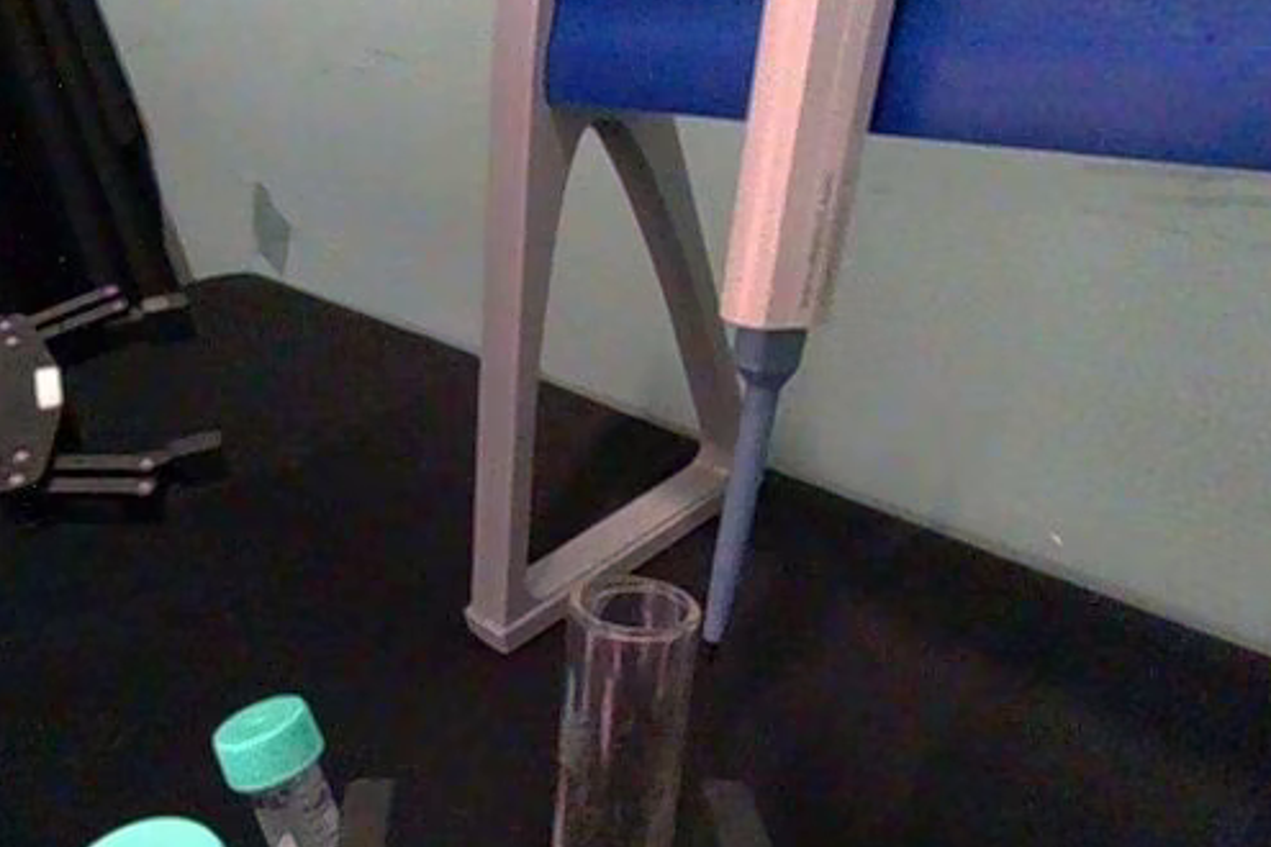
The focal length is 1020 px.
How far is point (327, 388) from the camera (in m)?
0.642
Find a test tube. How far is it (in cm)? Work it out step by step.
Position in the image: (617, 809)
Edge pixels: (556, 794), (676, 805)
Span in pixels = √((676 − 556)² + (805 − 794)²) = 121 px
True span ≈ 1.8 cm
Depth = focal length × true span ÷ span in pixels = 1020 × 1.8 ÷ 121 = 15.2 cm
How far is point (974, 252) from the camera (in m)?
0.369
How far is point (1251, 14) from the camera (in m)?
0.181
